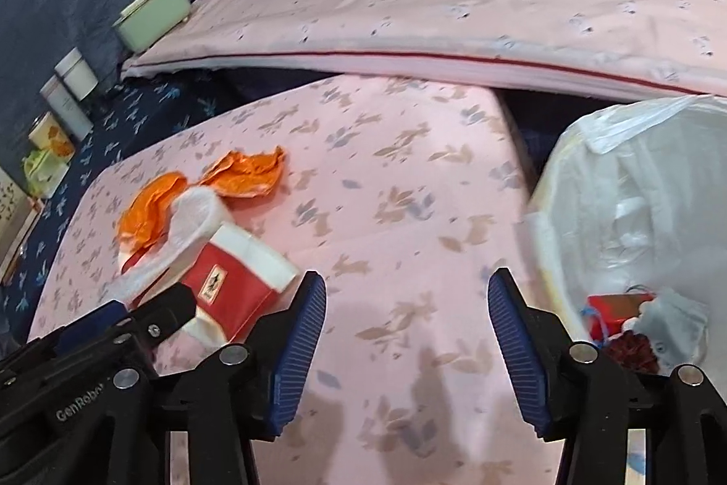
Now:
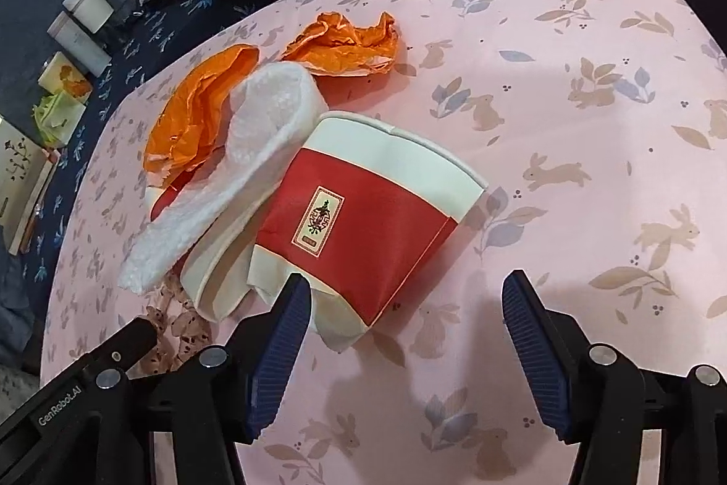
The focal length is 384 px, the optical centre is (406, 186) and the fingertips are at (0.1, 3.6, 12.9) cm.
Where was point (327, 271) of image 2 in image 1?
[215, 314]
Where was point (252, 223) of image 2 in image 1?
[180, 281]
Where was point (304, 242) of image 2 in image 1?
[205, 296]
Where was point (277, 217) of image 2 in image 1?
[192, 279]
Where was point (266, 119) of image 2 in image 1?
[191, 220]
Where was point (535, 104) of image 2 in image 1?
[353, 220]
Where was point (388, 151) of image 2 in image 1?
[248, 249]
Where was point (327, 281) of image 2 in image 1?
[216, 320]
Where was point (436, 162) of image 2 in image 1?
[270, 259]
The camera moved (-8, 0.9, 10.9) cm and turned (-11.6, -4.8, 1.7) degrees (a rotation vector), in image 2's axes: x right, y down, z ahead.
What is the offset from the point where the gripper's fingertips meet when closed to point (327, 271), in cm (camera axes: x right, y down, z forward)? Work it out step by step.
Same point in image 1: (215, 314)
Lens distortion: too large to triangulate
Depth by eye ≈ 14.1 cm
Right of the camera = (x − centre x) × depth ÷ focal length = (327 − 406) × 14.1 ÷ 384 = -2.9 cm
Down from the camera = (y − centre y) × depth ÷ focal length = (271 − 186) × 14.1 ÷ 384 = 3.1 cm
From the fingertips = (right, down, depth) − fingertips = (-2.9, 3.1, 14.1) − (0.1, 3.6, 12.9) = (-3.0, -0.5, 1.2) cm
Would the fingertips close on that exact spot? maybe
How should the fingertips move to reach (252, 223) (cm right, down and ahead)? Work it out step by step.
Same point in image 1: (180, 281)
Lens distortion: too large to triangulate
Depth by eye ≈ 16.5 cm
Right of the camera ≈ -7.0 cm
Down from the camera ≈ 1.7 cm
From the fingertips = (right, down, depth) − fingertips = (-7.0, 1.7, 16.5) − (0.1, 3.6, 12.9) = (-7.1, -1.9, 3.6) cm
Would the fingertips close on that exact spot? no
